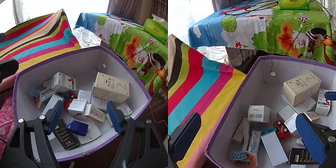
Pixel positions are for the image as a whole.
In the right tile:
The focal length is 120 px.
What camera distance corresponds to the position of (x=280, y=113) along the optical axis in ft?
0.95

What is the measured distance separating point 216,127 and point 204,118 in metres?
0.05

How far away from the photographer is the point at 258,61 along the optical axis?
331mm

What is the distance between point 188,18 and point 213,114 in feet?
2.27

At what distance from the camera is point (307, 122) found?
86 mm

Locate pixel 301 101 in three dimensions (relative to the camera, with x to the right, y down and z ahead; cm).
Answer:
(13.1, 4.7, 28.8)

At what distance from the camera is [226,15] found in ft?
1.57

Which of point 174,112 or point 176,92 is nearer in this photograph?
point 174,112

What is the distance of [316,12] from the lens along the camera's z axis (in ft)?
1.11

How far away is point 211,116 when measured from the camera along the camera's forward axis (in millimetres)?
242

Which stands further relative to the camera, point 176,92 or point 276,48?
point 276,48

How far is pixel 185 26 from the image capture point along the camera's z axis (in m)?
0.60

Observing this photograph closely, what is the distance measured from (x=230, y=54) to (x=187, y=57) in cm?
71.4

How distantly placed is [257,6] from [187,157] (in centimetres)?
67.3

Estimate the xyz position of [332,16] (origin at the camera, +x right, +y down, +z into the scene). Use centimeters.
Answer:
(98.4, -80.2, 98.5)

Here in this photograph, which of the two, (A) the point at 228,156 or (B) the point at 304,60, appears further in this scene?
(B) the point at 304,60

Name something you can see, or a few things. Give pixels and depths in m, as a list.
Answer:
- cartoon cloth-covered table (269, 28): 0.359 m
- cream box (302, 88): 0.263 m
- purple-rimmed cardboard box (253, 70): 0.314 m
- green tissue pack (293, 0): 0.348 m
- black carton (302, 156): 0.199 m
- red toy car (281, 128): 0.259 m

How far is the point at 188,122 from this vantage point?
0.08 m
